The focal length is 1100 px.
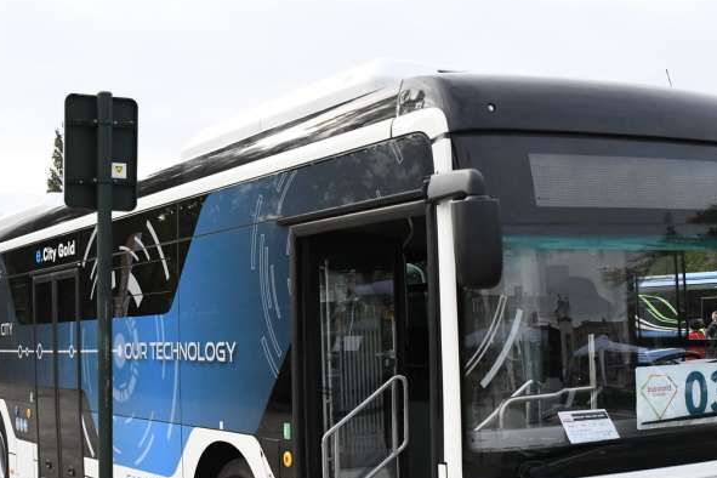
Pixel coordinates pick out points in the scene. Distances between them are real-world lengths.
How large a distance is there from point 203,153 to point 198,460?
204cm

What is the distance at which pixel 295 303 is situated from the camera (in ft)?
19.7

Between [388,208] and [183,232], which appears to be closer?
[388,208]

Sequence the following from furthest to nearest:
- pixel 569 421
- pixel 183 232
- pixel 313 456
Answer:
pixel 183 232 → pixel 313 456 → pixel 569 421

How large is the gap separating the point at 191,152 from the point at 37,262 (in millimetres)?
3102

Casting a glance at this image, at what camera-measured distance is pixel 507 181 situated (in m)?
5.06

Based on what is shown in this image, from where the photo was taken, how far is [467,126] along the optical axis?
5.06m

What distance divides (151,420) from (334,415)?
221 cm

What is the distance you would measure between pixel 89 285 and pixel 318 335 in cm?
343

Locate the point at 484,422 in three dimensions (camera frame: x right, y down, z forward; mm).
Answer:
(554, 811, 4843)

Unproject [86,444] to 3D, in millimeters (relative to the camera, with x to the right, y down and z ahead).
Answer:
(-2239, 1691, 8805)

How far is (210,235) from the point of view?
6945 millimetres

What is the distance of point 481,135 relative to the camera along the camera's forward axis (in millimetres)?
5080

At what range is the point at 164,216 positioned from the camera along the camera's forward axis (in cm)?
761

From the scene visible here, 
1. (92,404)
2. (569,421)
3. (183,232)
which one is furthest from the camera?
(92,404)

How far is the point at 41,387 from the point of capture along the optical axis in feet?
32.2

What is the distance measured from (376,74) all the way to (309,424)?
1897 millimetres

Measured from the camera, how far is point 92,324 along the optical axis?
870 cm

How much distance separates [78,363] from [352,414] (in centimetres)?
373

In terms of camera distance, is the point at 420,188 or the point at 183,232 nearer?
the point at 420,188

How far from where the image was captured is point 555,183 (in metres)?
5.16

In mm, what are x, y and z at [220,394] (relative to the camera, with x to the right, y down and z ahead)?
(-861, 970, 6742)
